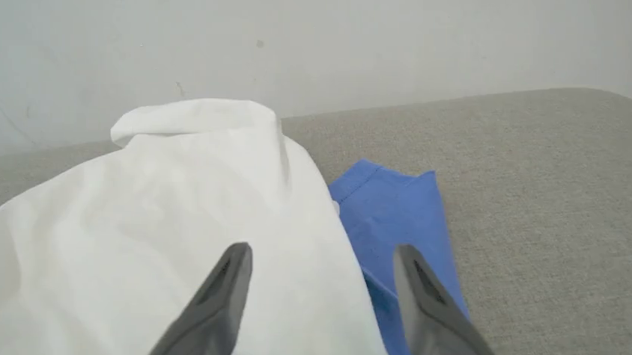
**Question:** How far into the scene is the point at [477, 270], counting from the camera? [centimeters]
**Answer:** 23.7 centimeters

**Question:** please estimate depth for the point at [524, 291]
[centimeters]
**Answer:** 21.8 centimeters

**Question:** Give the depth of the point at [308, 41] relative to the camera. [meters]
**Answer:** 0.529 meters

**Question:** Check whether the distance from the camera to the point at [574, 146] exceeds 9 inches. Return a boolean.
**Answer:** true

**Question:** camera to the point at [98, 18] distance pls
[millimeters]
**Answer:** 503 millimeters

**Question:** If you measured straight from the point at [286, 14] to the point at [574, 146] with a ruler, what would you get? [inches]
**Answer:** 14.6 inches

